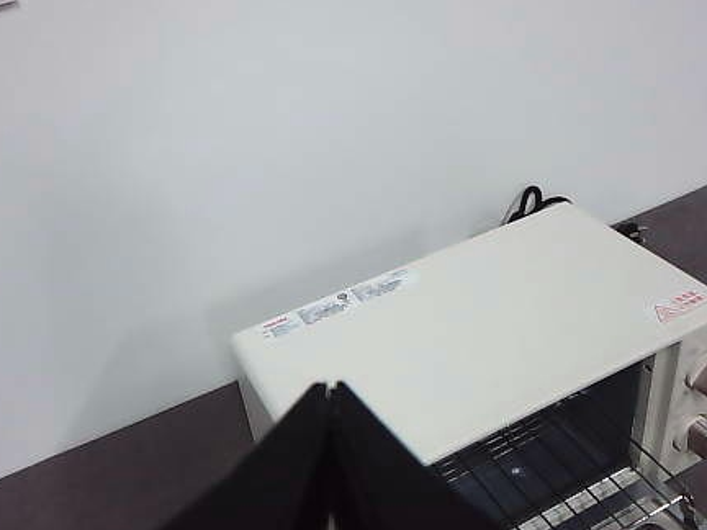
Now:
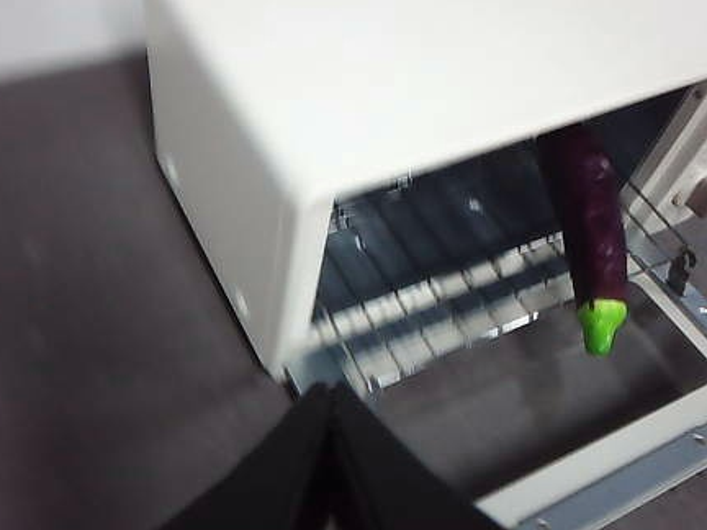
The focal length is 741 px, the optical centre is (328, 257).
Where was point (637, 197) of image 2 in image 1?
[640, 450]
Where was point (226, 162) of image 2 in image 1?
hidden
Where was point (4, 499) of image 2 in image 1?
out of view
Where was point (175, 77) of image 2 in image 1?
[258, 413]
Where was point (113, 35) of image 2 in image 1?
[228, 365]
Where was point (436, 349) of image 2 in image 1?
out of view
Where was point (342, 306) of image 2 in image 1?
out of view
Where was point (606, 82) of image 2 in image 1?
[549, 380]
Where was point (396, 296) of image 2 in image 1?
out of view
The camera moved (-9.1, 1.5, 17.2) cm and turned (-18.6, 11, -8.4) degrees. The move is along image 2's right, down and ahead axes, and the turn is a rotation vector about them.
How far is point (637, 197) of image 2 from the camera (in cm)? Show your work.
Match in image 1: (640, 450)
Lens distortion: small
Without the rotation = (640, 450) rotated by (18.6, -11, 8.4) degrees = (463, 231)
Disparity in x = 463 - 637 = -174 px
Pixels from centre = 463 - 328 = 135 px
Depth = (focal length * move right - pixels from centre * move ahead) / disparity = (741 * (-9.1) - 135 * 17.2) / (-174) = (-6743.1 - 2322) / (-174) = -9065.1 / (-174) = 52.1 cm
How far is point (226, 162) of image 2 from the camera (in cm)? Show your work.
Match in image 1: hidden, so can't triangulate
Estimated depth: about 38.7 cm
